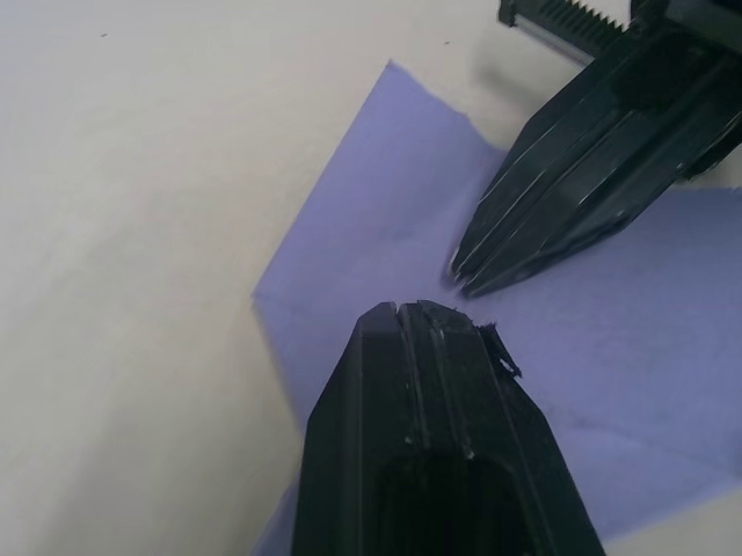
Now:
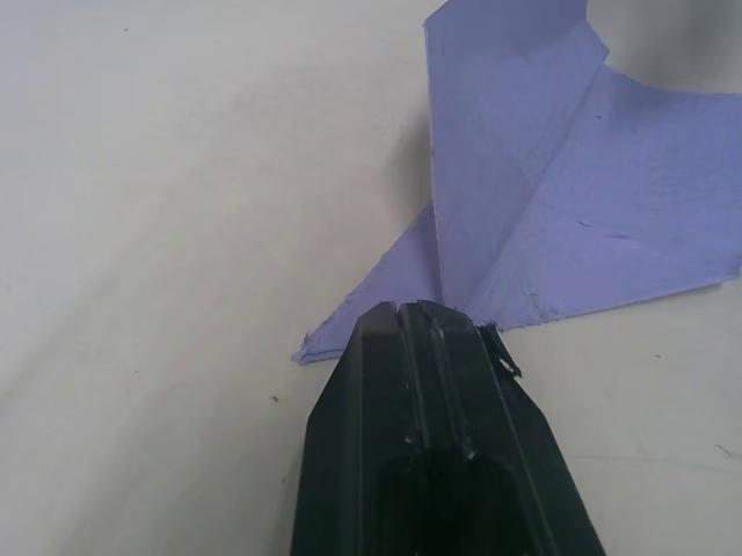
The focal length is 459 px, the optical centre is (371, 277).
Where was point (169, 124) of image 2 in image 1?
[17, 296]
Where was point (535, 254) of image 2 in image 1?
hidden
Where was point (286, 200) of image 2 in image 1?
[157, 410]
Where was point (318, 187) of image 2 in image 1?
[198, 383]
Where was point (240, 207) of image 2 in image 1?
[96, 428]
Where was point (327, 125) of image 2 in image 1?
[214, 281]
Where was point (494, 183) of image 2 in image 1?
hidden
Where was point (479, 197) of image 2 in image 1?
hidden
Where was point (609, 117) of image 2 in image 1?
hidden
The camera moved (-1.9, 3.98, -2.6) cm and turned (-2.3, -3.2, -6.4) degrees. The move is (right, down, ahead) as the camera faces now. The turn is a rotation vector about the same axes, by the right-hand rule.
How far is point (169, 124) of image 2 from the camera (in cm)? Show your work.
In image 1: (17, 296)
Lens distortion: small
Corrected for the turn = (17, 296) rotated by (2.3, 3.2, 6.4) degrees = (57, 241)
Shift in y = 241 - 124 = 117 px
Pixels from centre = 241 - 277 = -36 px
Depth = (focal length * move down - pixels from centre * move ahead) / shift = (459 * 3.98 - (-36) * (-2.6)) / 117 = (1826.82 - 93.6) / 117 = 1733.22 / 117 = 14.8 cm
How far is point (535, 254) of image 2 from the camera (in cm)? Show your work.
In image 1: hidden, so can't triangulate
Depth by eye ≈ 11.0 cm
